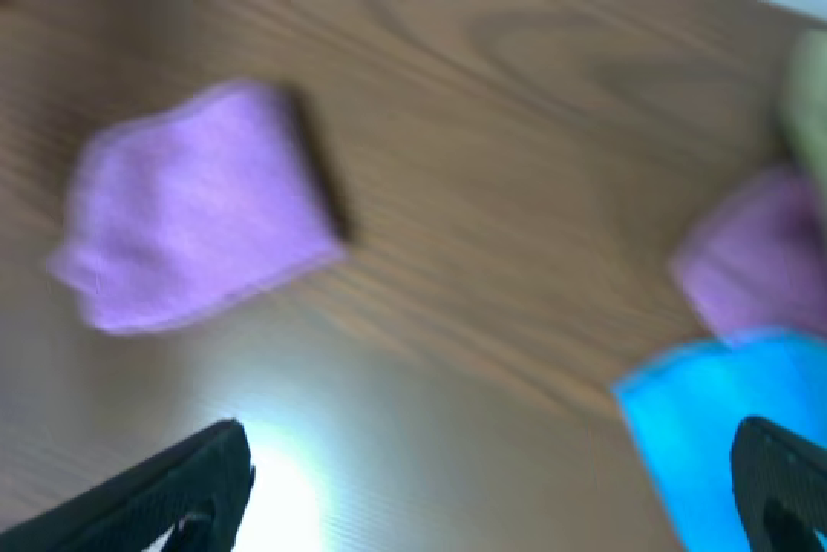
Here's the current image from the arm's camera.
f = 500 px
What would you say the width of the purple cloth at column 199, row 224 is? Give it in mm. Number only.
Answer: 136
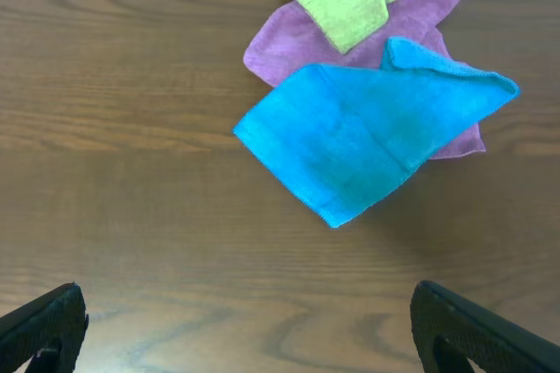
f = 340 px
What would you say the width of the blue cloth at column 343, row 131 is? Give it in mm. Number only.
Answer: 144
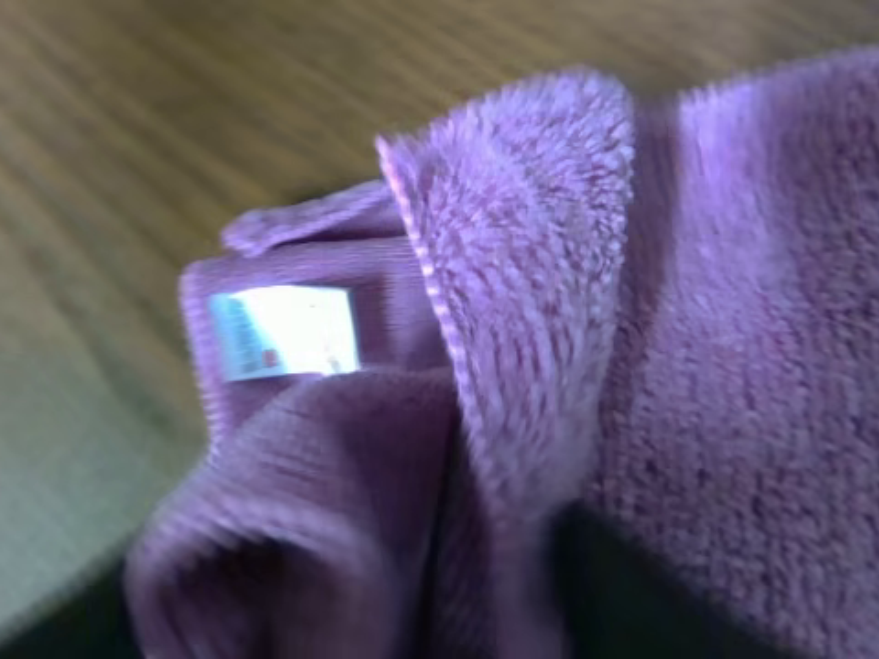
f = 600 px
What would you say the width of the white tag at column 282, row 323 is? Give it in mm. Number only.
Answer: 19
